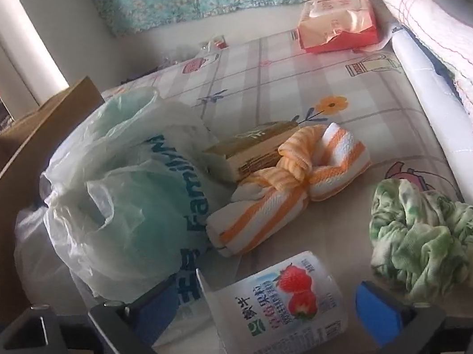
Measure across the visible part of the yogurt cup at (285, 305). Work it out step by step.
Physical span ≈ 6.3 cm
Endpoints: (215, 325), (340, 291)
Span in the image = √((340 - 215)² + (325 - 291)²) = 130 px
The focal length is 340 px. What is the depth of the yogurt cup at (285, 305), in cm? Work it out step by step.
Distance from the camera = focal length × physical span / span in the image = 340 × 6.3 / 130 = 16.5 cm
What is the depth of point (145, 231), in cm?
20.6
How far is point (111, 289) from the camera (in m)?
0.196
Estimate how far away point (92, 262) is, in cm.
18.3
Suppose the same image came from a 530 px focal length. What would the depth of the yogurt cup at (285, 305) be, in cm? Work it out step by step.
Distance from the camera = focal length × physical span / span in the image = 530 × 6.3 / 130 = 25.7 cm
